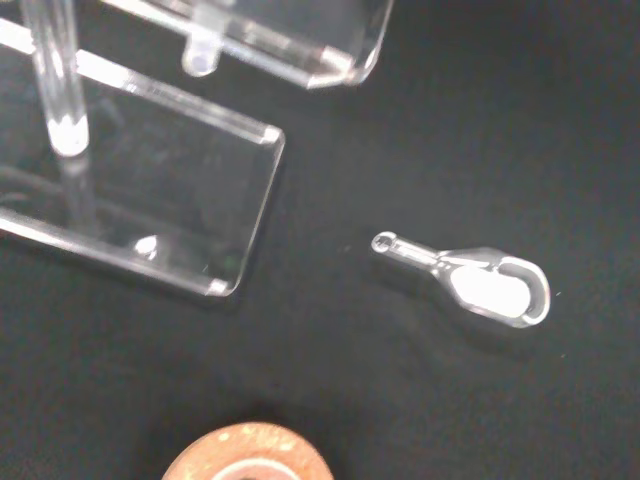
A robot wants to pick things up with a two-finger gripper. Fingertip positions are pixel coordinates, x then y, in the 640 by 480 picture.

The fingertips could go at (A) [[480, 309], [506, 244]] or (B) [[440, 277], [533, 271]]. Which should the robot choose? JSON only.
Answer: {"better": "A", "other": "slips"}

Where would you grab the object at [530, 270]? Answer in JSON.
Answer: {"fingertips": [[480, 312], [506, 243]]}

